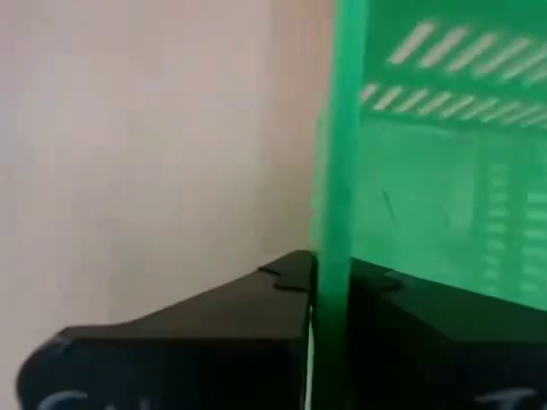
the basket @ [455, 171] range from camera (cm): 16
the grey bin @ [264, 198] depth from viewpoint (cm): no grey bin visible
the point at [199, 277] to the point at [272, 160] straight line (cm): 6
